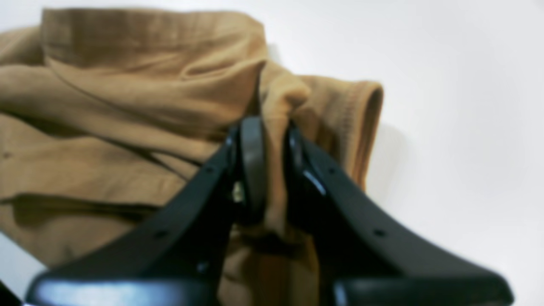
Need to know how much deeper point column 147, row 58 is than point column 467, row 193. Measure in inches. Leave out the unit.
0.9
